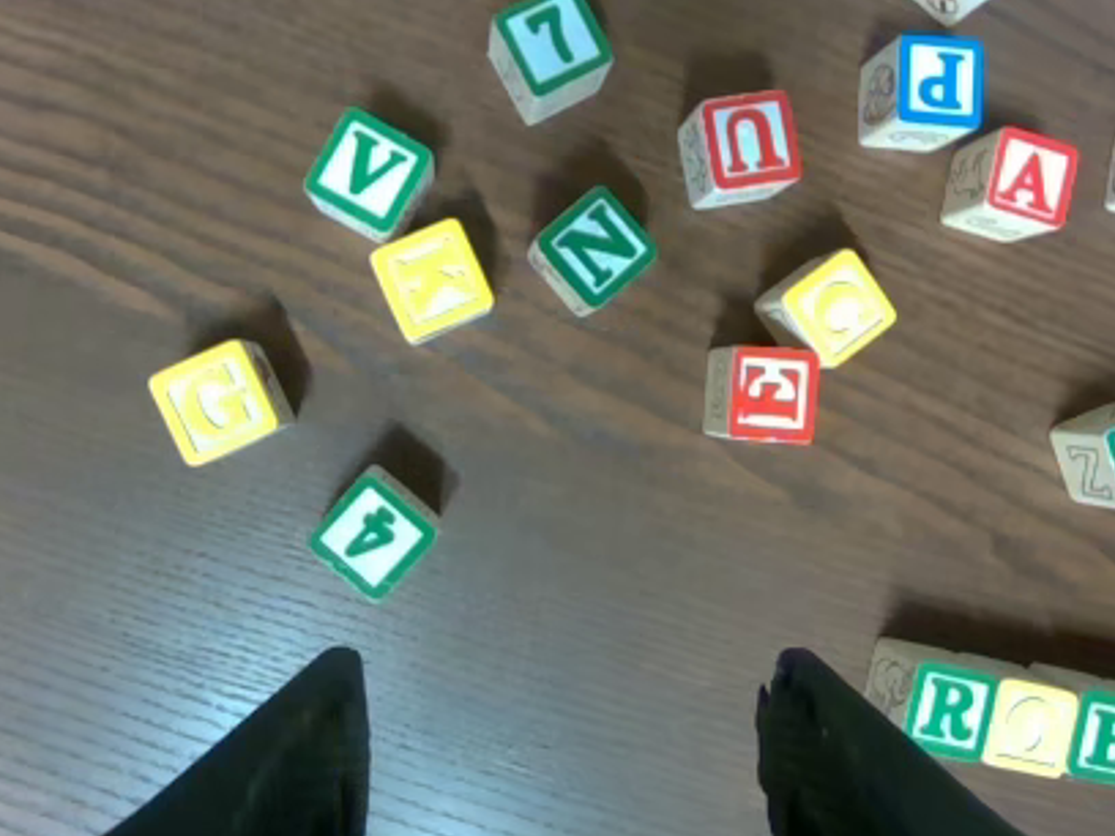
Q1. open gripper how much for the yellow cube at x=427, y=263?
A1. 2.9cm

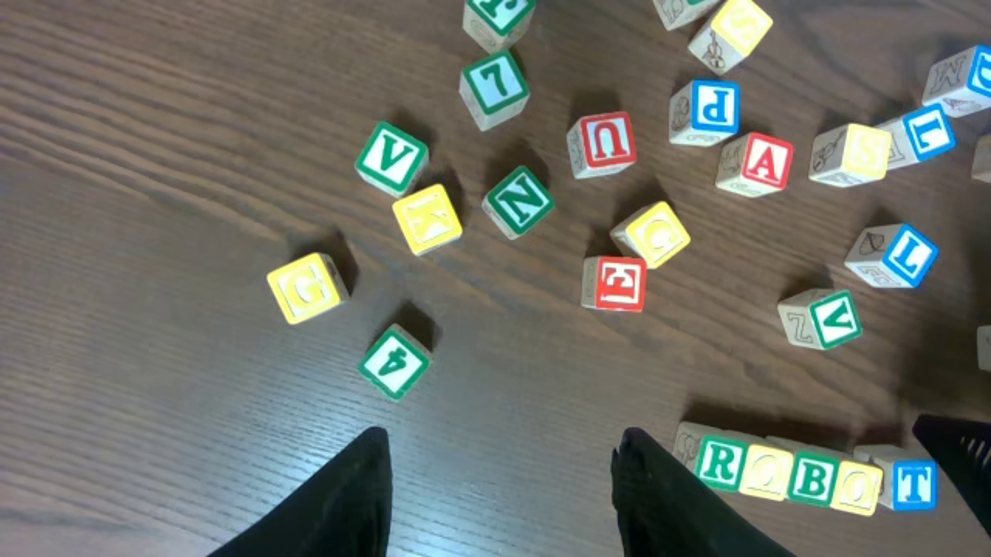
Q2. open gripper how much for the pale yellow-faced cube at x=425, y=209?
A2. 2.9cm

